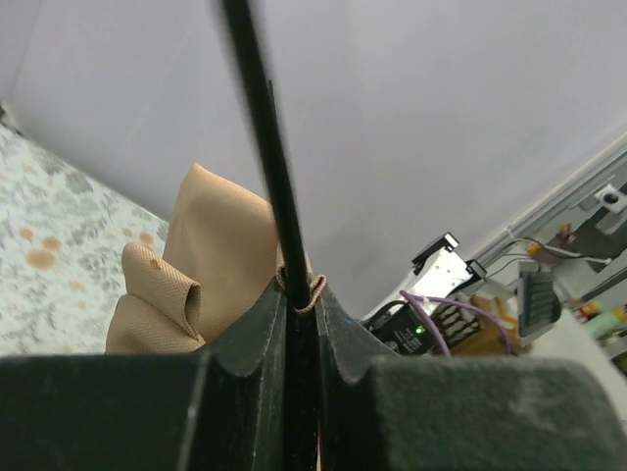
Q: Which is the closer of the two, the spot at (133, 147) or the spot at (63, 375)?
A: the spot at (63, 375)
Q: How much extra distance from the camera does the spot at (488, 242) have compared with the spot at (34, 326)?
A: 37.4 cm
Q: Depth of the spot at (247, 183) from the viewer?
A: 84.7 cm
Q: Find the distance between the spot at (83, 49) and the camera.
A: 72.5 cm
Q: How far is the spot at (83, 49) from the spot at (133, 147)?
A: 19.8 cm
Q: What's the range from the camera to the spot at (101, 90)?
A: 76.1 cm
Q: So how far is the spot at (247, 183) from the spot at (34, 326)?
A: 47.0 cm
